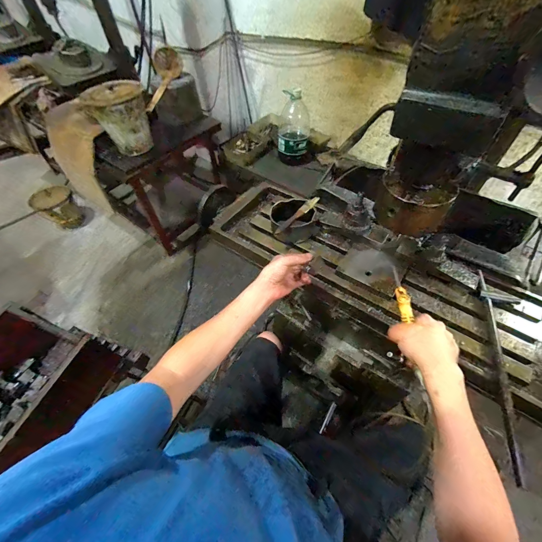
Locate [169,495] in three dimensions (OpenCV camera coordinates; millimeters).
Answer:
(-83, 184, 225)

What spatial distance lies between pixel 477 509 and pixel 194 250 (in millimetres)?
1747

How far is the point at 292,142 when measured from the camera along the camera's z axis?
4.953 ft

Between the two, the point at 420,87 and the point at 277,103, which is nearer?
the point at 420,87

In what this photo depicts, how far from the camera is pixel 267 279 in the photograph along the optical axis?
48.8 cm

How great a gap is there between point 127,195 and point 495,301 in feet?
6.97

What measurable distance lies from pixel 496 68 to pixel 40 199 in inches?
89.69

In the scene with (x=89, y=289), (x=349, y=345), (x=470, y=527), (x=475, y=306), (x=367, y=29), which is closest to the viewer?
(x=470, y=527)

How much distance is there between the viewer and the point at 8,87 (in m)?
1.61

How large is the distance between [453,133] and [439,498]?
0.47m

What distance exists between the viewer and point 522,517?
1.09m

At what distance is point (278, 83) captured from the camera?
1.93 metres

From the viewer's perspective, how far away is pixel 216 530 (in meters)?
0.21

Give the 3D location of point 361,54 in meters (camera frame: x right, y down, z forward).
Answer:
(0.482, -1.152, 1.456)

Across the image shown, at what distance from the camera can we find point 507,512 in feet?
0.93

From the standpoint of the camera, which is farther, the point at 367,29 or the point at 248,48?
the point at 248,48

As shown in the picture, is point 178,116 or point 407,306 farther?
point 178,116

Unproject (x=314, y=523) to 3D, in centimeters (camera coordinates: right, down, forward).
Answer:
(5.2, 30.1, 32.7)

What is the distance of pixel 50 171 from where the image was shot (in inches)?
87.31

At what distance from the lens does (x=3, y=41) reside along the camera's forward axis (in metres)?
1.61

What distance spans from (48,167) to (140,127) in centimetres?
149.7

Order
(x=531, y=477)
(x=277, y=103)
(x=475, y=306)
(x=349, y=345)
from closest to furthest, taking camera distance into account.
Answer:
1. (x=475, y=306)
2. (x=349, y=345)
3. (x=531, y=477)
4. (x=277, y=103)

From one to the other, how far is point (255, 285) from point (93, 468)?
320 mm
